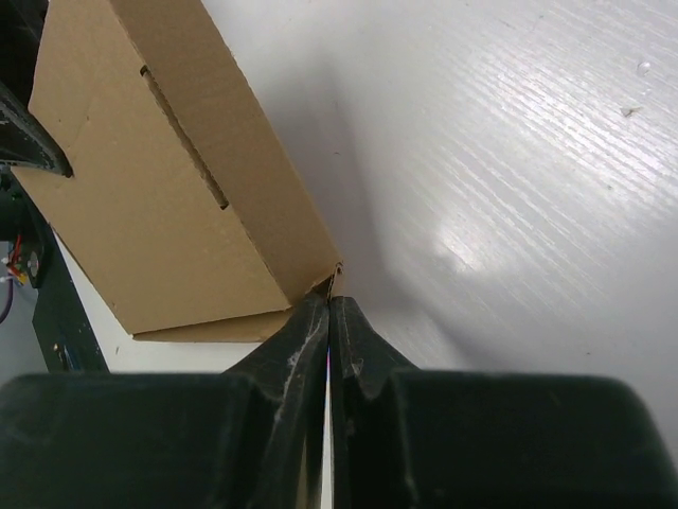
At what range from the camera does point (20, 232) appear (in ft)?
1.670

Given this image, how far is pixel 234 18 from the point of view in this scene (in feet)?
0.812

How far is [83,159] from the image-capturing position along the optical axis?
20.1cm

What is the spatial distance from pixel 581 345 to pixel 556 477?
128mm

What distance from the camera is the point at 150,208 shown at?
0.187 metres

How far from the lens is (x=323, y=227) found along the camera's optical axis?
0.545 feet

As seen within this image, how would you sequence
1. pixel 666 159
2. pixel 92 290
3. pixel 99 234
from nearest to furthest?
1. pixel 666 159
2. pixel 99 234
3. pixel 92 290

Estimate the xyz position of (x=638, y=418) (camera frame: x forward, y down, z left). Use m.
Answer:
(0.032, 0.013, -0.024)

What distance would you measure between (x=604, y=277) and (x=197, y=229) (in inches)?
5.89

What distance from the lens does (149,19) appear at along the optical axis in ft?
0.450

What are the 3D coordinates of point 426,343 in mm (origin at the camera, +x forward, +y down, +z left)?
(173, 38, -37)

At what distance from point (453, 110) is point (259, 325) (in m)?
0.120

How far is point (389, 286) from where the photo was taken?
184mm

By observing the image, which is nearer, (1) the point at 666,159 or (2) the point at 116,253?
(1) the point at 666,159

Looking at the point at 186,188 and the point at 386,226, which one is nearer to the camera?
the point at 186,188

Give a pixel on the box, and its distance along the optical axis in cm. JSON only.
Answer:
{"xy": [159, 180], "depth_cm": 17.0}

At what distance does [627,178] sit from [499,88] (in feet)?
0.176

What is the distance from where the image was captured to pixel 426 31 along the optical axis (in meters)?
0.169
